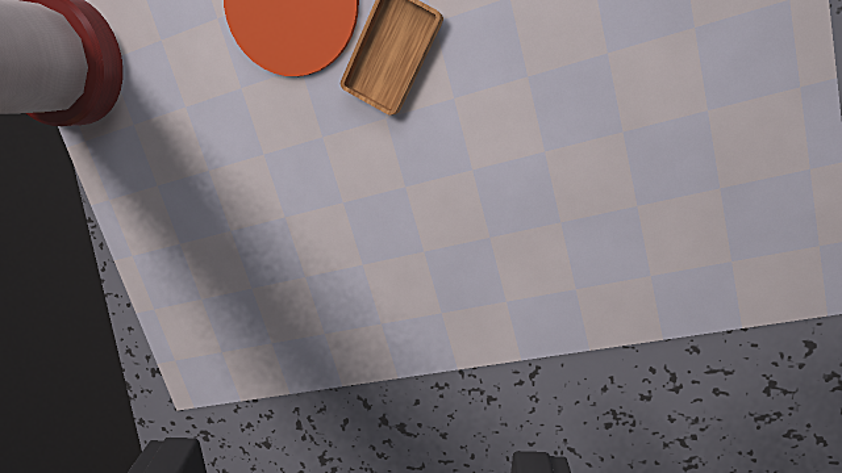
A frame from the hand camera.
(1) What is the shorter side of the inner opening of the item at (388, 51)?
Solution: 1.4 inches.
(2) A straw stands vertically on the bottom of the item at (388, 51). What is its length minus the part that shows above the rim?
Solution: 0.3 inches.
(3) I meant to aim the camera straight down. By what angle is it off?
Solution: 20°.
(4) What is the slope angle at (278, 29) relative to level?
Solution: 0°.
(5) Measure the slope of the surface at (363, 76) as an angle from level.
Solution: 0°.
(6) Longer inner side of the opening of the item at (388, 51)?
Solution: 2.4 inches.
